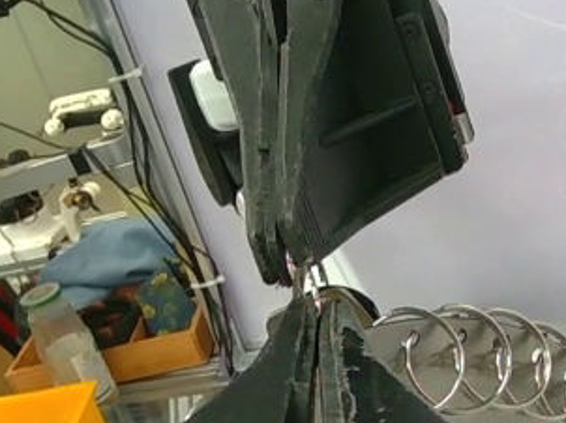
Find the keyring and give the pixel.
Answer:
(508, 362)

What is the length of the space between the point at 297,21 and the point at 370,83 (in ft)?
0.110

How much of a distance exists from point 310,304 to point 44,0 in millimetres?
731

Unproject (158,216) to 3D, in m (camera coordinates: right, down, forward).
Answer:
(-0.143, 0.005, 0.859)

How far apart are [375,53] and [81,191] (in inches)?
50.65

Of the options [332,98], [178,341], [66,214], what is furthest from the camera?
[66,214]

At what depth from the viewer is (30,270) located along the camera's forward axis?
1427mm

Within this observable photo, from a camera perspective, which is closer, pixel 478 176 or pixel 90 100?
pixel 478 176

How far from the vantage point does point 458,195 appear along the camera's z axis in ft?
2.637

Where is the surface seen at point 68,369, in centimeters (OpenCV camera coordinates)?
(-24.9, 18.5, 86.7)

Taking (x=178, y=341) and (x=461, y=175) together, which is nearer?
(x=461, y=175)

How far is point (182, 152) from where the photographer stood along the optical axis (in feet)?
2.720

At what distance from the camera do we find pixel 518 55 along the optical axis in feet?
2.383

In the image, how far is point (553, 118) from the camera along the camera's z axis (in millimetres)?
746

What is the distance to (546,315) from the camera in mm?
844

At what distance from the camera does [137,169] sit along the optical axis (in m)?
0.831

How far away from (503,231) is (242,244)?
30.2 centimetres

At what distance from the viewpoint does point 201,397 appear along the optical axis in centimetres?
88.1
